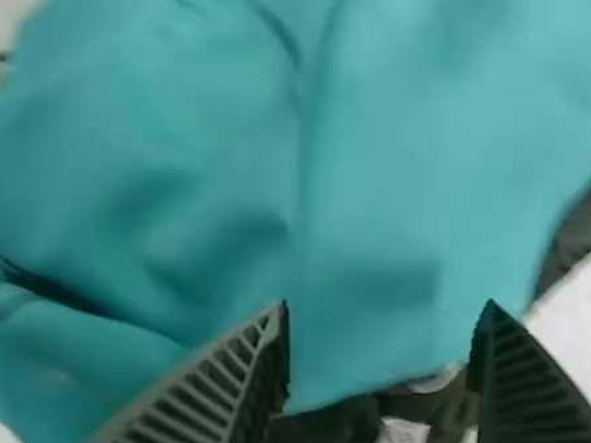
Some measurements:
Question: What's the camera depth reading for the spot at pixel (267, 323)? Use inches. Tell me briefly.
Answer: 4.8 inches, roughly.

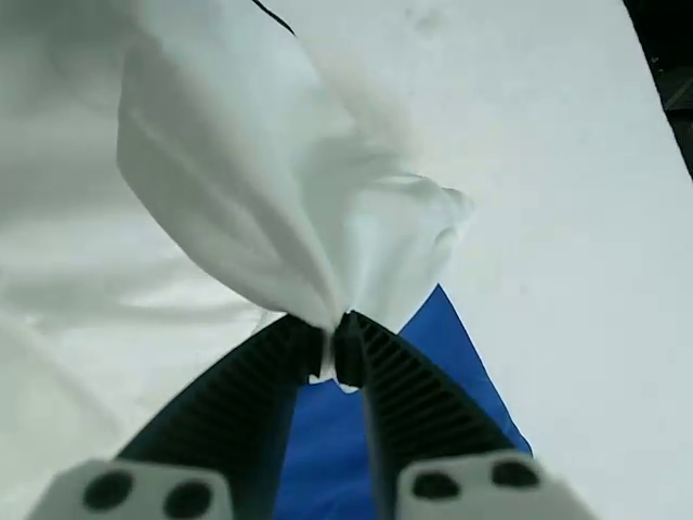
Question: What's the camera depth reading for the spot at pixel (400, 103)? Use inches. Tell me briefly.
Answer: 10.4 inches, roughly.

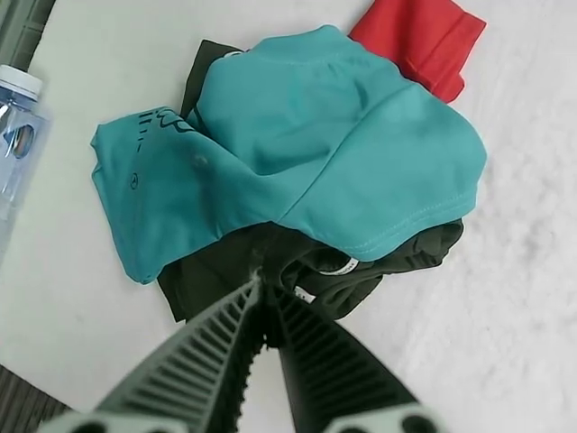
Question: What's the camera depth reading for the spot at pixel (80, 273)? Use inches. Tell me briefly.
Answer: 13.5 inches, roughly.

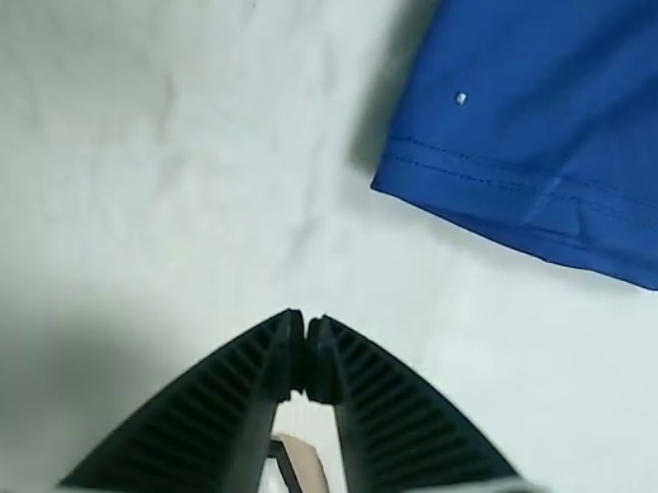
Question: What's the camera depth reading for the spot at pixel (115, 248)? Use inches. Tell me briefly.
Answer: 8.9 inches, roughly.

